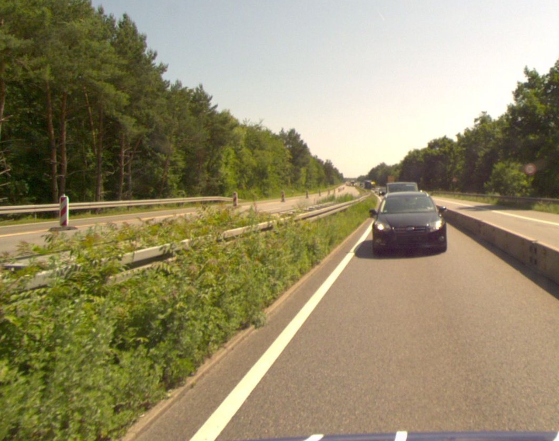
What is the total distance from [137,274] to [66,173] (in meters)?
33.4

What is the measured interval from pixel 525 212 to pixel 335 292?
73.6 feet

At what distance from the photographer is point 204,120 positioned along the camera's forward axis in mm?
47729

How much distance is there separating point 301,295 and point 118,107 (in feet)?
101

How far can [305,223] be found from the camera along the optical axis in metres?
12.6

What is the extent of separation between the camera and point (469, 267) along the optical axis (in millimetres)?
9333

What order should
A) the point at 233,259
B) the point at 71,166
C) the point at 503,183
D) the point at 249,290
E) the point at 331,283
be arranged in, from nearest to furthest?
the point at 249,290 < the point at 233,259 < the point at 331,283 < the point at 71,166 < the point at 503,183

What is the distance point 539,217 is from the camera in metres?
22.0

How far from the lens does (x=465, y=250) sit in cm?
1180

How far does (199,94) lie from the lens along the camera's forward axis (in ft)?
180

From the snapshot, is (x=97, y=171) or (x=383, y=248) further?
(x=97, y=171)

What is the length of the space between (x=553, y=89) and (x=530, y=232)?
77.6ft

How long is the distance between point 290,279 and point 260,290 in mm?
1263

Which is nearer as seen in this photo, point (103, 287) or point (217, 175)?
point (103, 287)

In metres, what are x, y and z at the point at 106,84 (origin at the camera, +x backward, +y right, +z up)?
(-38.87, -11.86, 10.01)

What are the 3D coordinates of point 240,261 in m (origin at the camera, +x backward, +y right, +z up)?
(-6.37, -0.39, -0.50)

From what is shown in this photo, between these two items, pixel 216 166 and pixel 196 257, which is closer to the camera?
pixel 196 257

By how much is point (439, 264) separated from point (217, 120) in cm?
4815

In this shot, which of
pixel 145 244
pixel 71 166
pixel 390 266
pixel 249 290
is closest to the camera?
pixel 249 290

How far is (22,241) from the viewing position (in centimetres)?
1675

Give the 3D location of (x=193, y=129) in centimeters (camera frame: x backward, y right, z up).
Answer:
(-4677, -708, 834)

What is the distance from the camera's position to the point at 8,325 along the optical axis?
398 centimetres

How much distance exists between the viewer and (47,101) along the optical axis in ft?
126
